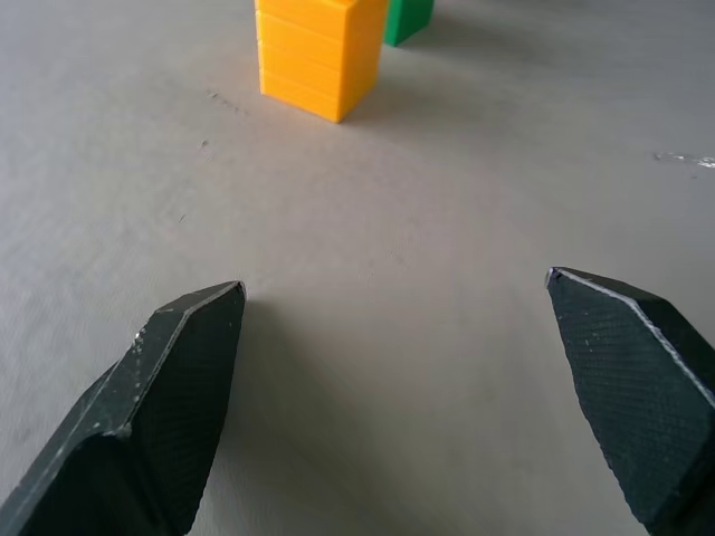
Depth-wise, the surface at <371, 225> exceeds the surface at <532, 479> by 0.038 meters.
The direct distance between the surface at <248, 295> and the surface at <419, 410> works out to 0.047 meters.
A straight line from the surface at <280, 426> to the surface at <178, 92> would be 0.120 meters long.
The estimated depth of the surface at <419, 410> from the camera is 0.092 meters.
The surface at <371, 225> and the surface at <532, 479> sit about 0.072 meters from each other.
From where the picture was taken, the surface at <280, 426> is about 0.087 meters away.
The distance from the camera to the surface at <248, 295> is 0.106 meters.
